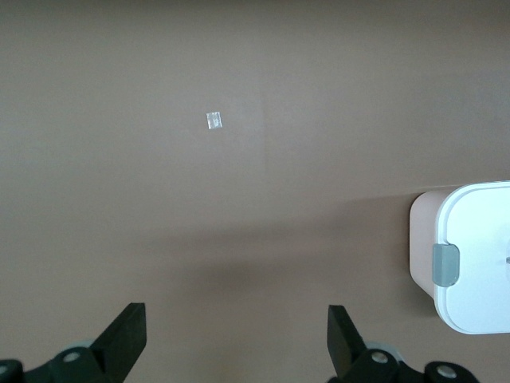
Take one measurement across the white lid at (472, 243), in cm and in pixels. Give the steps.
Real size ~ 23.3 cm
Endpoints: (472, 185), (472, 333)
Apparent size = 333 - 185 = 148 px
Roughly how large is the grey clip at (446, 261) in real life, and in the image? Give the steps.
Real size ~ 6.5 cm
Endpoints: (446, 244), (446, 286)
Apparent size = 286 - 244 = 42 px
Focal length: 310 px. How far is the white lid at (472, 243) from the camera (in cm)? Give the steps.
Depth = focal length * real size / apparent size = 310 * 23.3 / 148 = 48.8 cm
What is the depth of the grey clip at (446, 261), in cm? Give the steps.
Depth = focal length * real size / apparent size = 310 * 6.5 / 42 = 48.0 cm
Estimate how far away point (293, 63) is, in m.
0.556
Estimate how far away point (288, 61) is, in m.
0.556
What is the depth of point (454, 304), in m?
0.471
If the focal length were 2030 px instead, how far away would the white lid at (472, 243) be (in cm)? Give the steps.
Depth = focal length * real size / apparent size = 2030 * 23.3 / 148 = 319.6 cm
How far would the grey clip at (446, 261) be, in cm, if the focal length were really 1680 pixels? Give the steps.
Depth = focal length * real size / apparent size = 1680 * 6.5 / 42 = 260.0 cm
